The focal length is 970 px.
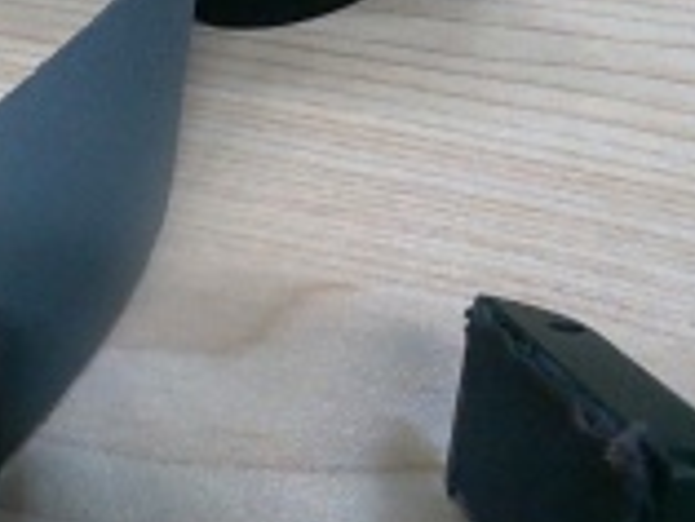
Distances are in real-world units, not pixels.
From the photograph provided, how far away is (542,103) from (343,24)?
0.03 metres

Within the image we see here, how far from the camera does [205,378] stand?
11.5 centimetres

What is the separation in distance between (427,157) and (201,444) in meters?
0.05

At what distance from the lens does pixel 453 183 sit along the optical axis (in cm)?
13.8

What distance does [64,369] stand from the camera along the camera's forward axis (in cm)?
11.0

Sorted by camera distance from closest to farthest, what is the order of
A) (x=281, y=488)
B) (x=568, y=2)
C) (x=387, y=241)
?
(x=281, y=488)
(x=387, y=241)
(x=568, y=2)

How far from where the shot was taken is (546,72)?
153 millimetres

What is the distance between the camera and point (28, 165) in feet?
0.35

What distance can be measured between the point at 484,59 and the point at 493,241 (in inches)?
1.30

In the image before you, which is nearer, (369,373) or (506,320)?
(506,320)

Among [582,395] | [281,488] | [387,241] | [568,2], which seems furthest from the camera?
[568,2]

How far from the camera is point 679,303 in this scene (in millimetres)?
134

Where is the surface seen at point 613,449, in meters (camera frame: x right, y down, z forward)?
(0.018, 0.014, 0.073)

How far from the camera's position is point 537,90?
15.1cm

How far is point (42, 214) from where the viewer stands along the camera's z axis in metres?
0.11

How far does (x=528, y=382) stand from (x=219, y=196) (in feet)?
0.19

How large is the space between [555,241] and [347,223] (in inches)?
1.07

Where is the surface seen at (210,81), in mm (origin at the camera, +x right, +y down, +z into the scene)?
(-20, -26, 142)

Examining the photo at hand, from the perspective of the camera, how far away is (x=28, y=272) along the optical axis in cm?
10.7

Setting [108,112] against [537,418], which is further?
[108,112]

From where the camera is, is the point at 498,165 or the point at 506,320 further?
the point at 498,165

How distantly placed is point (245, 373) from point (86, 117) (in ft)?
0.12

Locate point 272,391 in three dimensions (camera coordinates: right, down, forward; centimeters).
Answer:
(-0.9, 1.6, 11.5)
